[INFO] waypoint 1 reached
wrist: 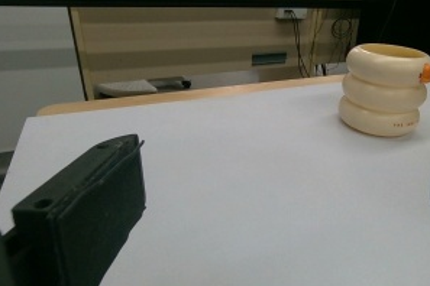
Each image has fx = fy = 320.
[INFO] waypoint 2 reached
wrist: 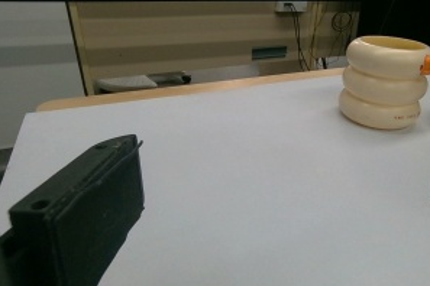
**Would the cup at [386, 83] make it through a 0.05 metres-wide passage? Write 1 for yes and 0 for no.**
0

